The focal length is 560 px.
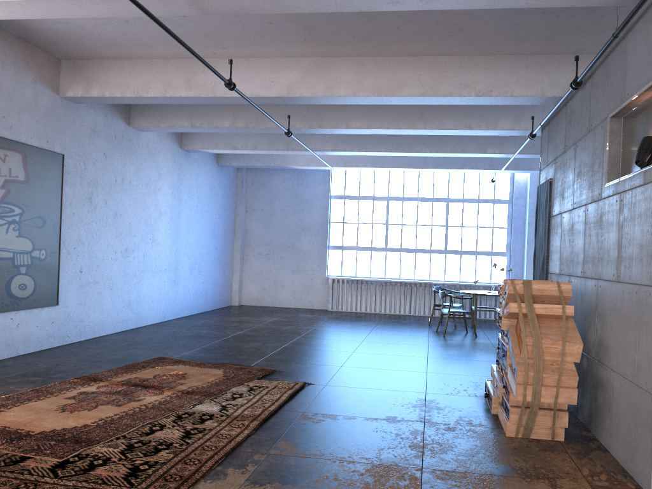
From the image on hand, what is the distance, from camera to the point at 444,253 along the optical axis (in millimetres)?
14379

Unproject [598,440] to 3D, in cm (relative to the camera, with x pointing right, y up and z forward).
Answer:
(206, -153, 469)

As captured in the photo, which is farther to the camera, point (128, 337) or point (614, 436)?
point (128, 337)

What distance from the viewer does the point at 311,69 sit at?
7.24m

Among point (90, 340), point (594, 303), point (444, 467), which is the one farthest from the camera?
point (90, 340)

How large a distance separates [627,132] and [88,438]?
15.9ft

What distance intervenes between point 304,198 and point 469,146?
541 centimetres

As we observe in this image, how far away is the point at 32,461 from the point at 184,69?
17.7 ft

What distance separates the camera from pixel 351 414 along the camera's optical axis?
203 inches

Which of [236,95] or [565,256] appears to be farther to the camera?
[236,95]

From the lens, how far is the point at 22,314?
7234 millimetres

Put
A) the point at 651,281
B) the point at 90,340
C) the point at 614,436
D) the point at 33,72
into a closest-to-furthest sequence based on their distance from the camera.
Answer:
the point at 651,281, the point at 614,436, the point at 33,72, the point at 90,340

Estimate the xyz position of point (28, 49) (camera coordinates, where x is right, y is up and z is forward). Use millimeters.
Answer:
(-4071, 2629, 7145)

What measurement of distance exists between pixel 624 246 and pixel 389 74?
12.9 feet

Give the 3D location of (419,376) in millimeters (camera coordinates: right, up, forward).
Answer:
(850, -1467, 6904)

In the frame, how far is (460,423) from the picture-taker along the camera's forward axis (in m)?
5.00

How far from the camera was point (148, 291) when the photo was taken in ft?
34.2

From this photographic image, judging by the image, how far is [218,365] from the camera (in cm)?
703

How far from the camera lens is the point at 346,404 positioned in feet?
18.0

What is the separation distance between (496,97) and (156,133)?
6.45m

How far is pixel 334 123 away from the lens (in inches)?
356

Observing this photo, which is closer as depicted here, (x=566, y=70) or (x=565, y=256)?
(x=565, y=256)

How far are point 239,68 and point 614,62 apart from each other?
15.1 feet
